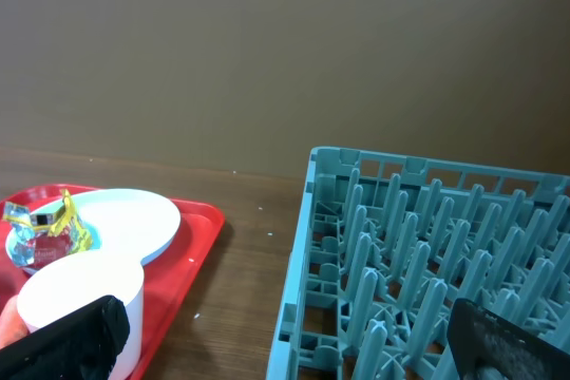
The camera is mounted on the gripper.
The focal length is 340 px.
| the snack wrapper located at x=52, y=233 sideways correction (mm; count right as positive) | -235 |
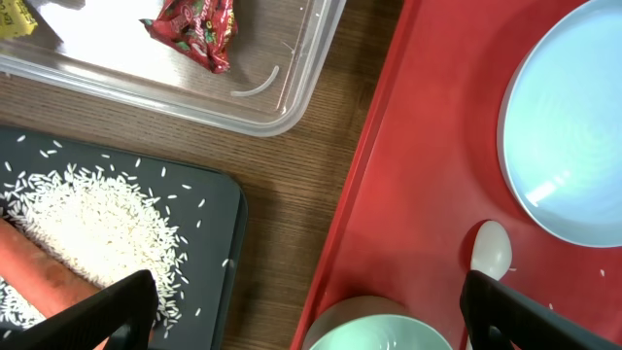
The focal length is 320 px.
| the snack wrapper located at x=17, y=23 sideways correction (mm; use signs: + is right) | -179 |
